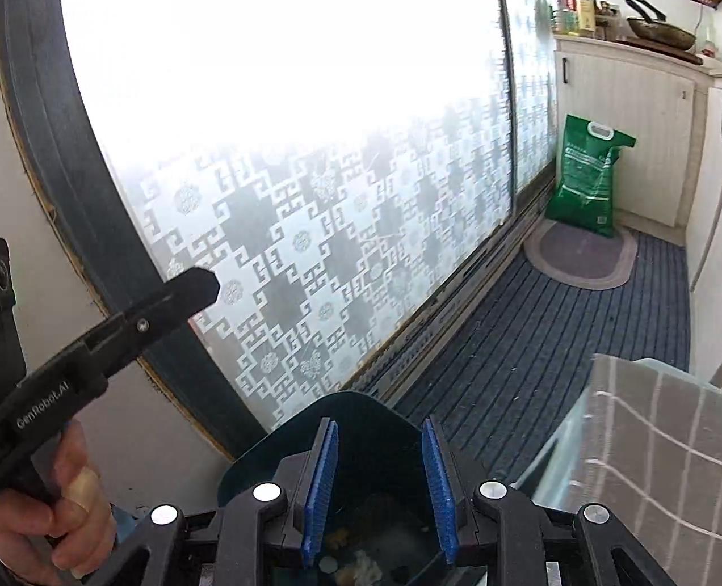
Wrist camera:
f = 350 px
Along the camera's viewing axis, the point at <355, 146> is 44.0 centimeters out.
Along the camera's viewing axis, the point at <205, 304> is 13.8 centimeters out.
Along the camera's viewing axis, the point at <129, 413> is 26.0 centimeters out.
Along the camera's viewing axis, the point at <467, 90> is 60.1 centimeters out.
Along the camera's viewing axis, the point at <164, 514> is 6.2 centimeters out.
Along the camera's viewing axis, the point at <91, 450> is 22.6 centimeters out.
